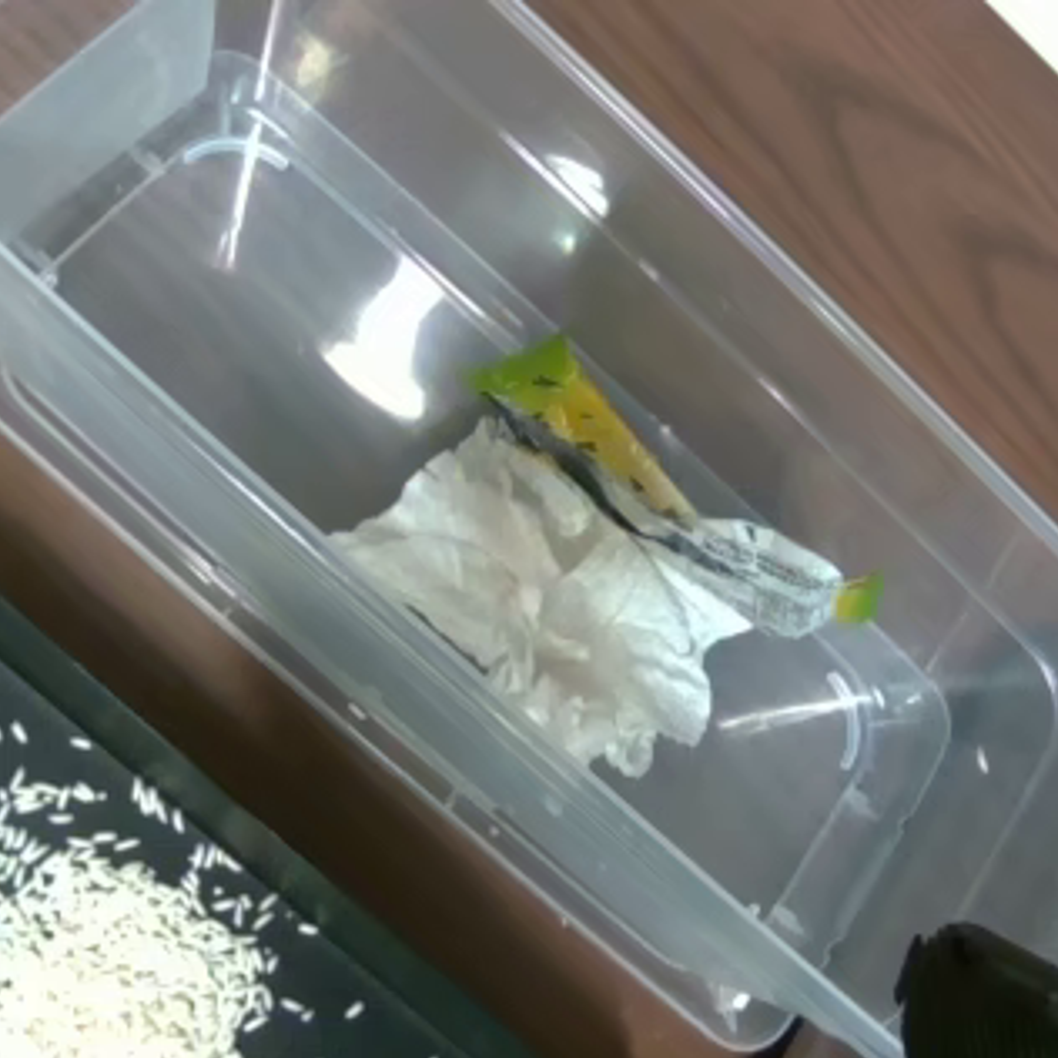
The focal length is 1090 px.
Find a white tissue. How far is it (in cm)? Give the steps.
Pixel: (584, 617)
Edge pixels: (415, 476), (704, 724)
Size in the image = √((704 − 415)² + (724 − 476)²) = 381 px
Actual size ≈ 10.5 cm
Distance from the camera = focal length × actual size ÷ size in the image = 1090 × 10.5 ÷ 381 = 30.0 cm
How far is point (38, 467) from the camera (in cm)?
30.6
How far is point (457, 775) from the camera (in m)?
0.31
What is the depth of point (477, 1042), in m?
0.30
